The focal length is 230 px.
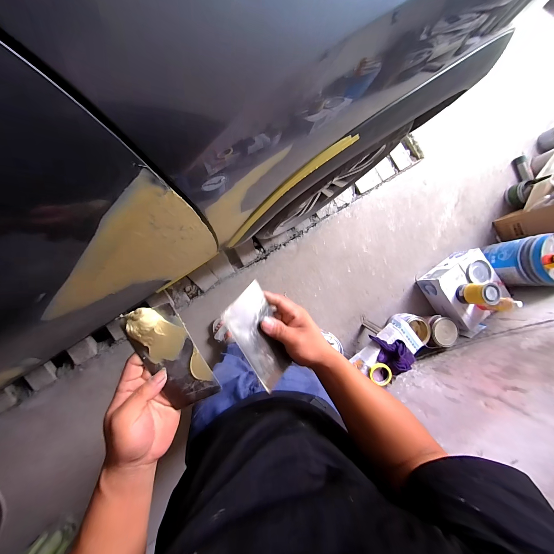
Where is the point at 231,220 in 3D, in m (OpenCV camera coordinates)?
(-0.097, -0.121, 0.498)

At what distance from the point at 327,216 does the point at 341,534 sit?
131.3 cm

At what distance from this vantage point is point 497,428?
80.6 cm

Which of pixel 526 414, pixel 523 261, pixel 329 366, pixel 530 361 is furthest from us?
pixel 523 261

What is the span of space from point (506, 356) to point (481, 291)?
30.6cm

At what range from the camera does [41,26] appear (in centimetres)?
17.2

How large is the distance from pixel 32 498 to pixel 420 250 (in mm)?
2354

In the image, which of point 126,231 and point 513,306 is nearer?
point 126,231

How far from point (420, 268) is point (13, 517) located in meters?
2.37

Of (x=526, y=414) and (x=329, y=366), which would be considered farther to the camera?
(x=526, y=414)

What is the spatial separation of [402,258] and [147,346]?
1454 mm

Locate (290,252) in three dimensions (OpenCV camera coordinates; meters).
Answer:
(0.073, -0.134, 1.292)

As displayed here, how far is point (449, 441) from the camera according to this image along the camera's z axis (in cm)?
84.3

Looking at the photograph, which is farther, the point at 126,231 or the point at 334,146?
the point at 334,146

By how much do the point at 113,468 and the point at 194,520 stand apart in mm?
102

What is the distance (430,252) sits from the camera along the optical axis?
4.686 ft

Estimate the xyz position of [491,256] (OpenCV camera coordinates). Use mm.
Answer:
(1275, -125, 1382)

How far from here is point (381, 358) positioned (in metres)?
1.07

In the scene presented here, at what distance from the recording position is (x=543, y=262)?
1.15 metres

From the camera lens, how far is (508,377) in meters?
0.95

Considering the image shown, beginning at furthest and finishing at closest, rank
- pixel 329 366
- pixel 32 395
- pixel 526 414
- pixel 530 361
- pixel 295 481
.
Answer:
pixel 32 395, pixel 530 361, pixel 526 414, pixel 329 366, pixel 295 481

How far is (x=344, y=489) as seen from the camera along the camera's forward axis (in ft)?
0.80

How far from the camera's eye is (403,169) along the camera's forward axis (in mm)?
1438
